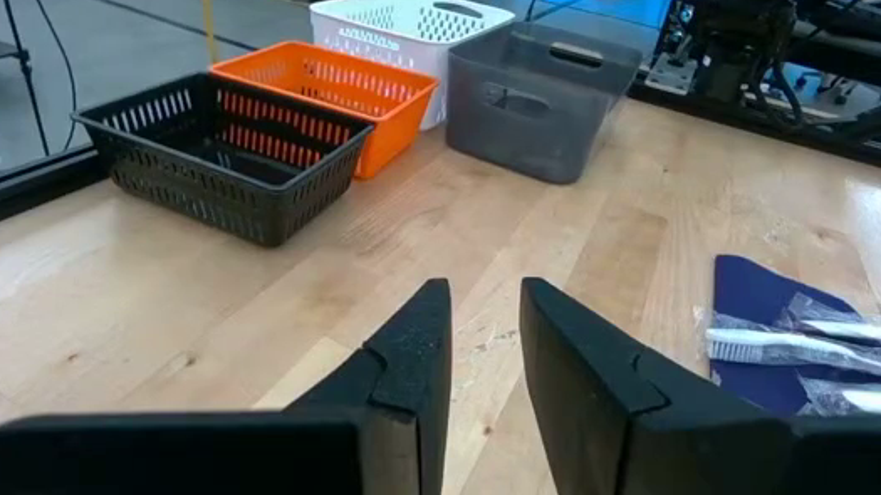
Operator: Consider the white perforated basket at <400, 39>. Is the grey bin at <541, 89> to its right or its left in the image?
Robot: right
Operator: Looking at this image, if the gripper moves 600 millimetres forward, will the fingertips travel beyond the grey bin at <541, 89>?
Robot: yep
